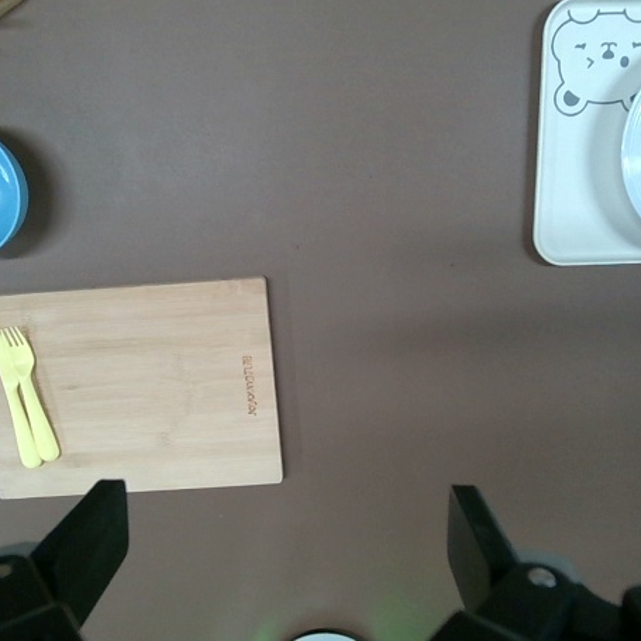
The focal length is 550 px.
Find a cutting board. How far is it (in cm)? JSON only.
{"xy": [154, 376], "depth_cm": 60.1}
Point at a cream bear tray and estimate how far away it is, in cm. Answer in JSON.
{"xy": [605, 41], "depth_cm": 54.5}
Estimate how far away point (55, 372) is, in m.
0.598
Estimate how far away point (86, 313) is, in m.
0.585
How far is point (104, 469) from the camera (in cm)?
62.5
